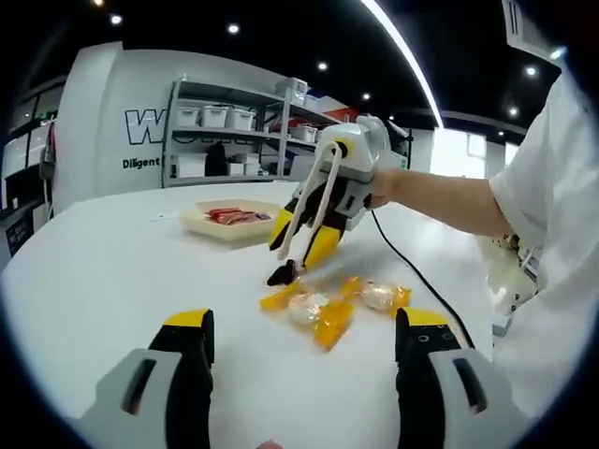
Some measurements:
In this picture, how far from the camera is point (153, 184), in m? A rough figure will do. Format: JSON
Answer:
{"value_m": 1.92}
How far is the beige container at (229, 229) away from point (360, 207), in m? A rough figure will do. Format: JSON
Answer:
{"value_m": 0.19}
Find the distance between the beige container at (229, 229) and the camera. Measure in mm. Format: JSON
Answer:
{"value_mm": 284}
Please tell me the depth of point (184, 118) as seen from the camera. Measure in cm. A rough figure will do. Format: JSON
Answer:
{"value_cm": 161}
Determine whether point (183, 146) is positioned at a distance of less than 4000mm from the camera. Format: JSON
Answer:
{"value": true}
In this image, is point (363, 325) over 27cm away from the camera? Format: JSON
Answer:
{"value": false}
